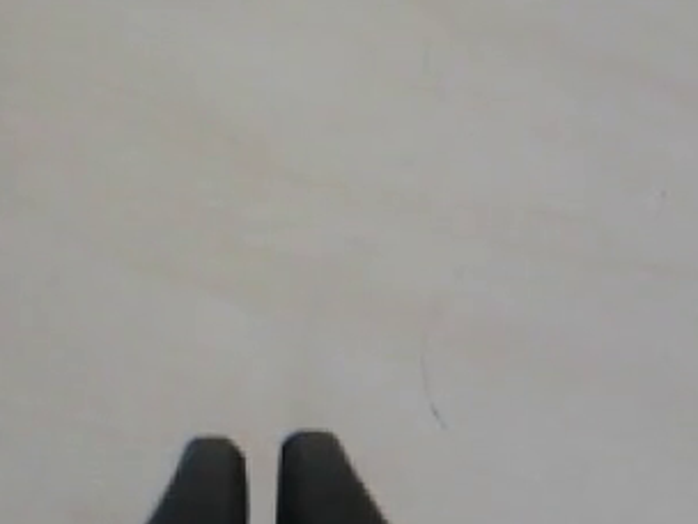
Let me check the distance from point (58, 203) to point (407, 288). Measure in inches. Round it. Approximately 4 inches.
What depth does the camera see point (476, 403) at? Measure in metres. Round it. Estimated at 0.31 metres.
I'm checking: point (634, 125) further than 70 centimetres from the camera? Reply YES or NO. NO.
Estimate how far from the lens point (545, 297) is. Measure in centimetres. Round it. It's 31 centimetres away.
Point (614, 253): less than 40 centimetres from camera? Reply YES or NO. YES.
